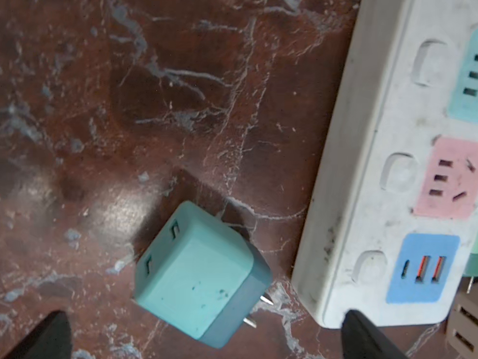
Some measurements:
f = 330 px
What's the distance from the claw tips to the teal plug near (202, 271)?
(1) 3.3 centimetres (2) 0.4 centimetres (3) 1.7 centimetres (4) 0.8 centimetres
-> (1) 3.3 centimetres
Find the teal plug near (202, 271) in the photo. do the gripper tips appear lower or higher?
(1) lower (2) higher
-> (1) lower
